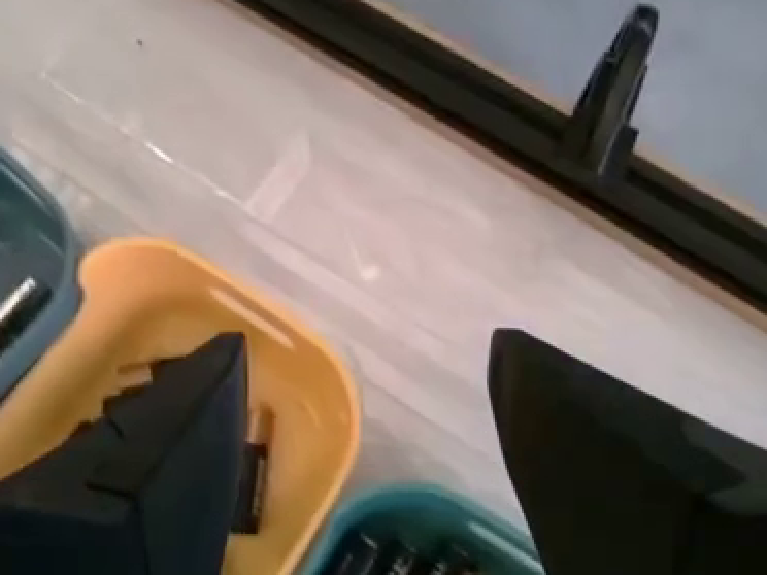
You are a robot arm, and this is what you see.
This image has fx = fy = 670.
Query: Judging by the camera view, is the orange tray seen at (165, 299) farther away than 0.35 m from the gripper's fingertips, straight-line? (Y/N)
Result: N
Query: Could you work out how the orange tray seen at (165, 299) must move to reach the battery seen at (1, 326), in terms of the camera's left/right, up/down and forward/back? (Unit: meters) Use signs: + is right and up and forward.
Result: [-0.066, -0.011, 0.012]
